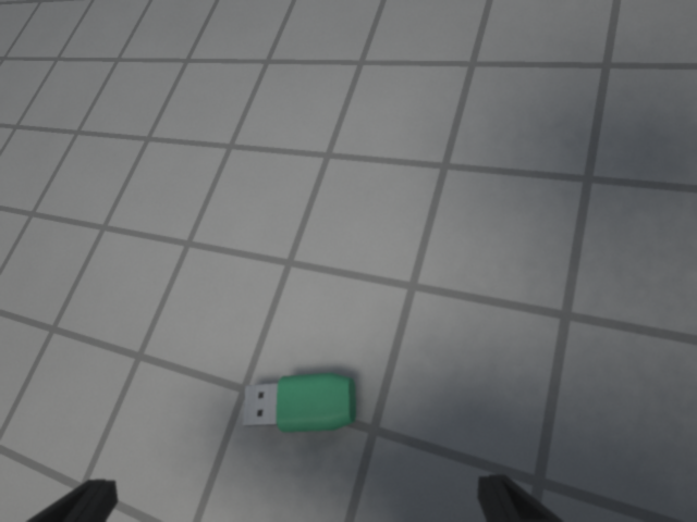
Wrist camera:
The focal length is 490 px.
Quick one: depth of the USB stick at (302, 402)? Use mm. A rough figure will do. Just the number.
143
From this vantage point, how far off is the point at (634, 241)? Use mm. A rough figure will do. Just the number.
142
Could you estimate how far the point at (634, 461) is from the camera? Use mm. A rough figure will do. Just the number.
122
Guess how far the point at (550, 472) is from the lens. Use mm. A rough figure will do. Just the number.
126
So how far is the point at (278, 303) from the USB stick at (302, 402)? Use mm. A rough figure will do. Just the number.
39
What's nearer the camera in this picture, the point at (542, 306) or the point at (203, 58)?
point at (542, 306)
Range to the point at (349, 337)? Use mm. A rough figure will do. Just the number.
157
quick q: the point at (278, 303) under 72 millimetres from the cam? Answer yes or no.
no
